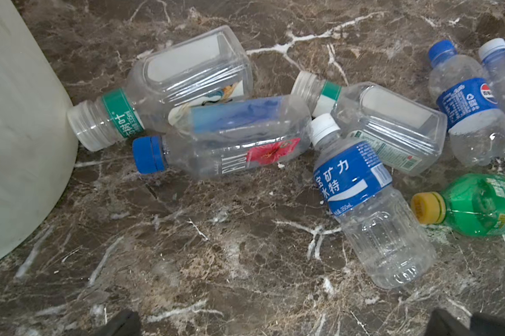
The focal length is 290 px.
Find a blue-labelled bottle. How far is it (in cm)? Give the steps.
Pixel: (479, 127)
Opposite edges: (445, 40), (491, 160)
Size in pixels = sqrt((491 - 445)^2 + (160 - 40)^2) = 129 px
Actual size ≈ 15.5 cm
Distance = focal length * actual size / size in pixels = 290 * 15.5 / 129 = 34.8 cm
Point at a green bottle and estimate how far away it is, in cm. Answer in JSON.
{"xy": [488, 205], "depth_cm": 28.5}
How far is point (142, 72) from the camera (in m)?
0.25
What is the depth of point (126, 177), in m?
0.27
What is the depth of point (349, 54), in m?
0.39
